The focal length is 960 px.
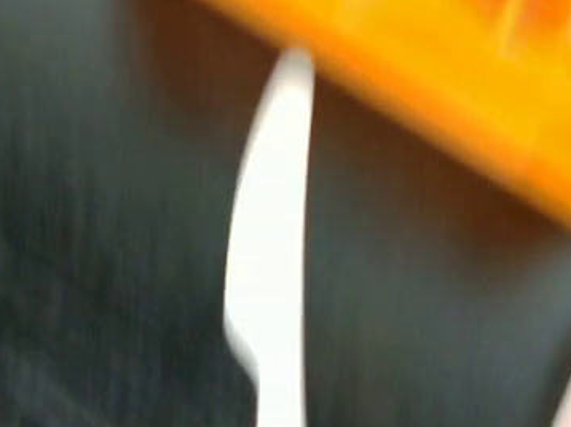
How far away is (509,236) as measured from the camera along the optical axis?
305mm

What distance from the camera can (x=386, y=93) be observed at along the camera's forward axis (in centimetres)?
31.1

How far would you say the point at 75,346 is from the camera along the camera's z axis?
29.0 cm

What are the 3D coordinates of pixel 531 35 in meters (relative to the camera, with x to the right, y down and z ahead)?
(0.065, -0.047, 0.250)

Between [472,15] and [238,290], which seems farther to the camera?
[238,290]

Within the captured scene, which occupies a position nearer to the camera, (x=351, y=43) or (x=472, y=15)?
(x=472, y=15)

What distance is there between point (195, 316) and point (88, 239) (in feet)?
0.130

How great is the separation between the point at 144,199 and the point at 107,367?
0.051 metres

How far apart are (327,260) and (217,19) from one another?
0.085m

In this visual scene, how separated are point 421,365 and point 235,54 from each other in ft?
0.374

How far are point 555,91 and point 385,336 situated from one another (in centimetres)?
9.0

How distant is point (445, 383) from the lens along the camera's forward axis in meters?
0.294

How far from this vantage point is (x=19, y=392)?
286mm

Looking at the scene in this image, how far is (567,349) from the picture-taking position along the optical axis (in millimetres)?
299

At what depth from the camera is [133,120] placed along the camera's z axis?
0.992 feet

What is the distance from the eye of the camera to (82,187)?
0.977 ft

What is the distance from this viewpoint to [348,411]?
11.49 inches

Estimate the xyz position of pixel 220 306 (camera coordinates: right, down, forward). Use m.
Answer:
(-0.019, 0.028, 0.294)

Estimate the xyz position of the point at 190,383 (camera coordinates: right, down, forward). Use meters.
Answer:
(-0.028, 0.050, 0.290)

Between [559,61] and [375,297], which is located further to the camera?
[375,297]

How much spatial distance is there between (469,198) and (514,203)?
15mm
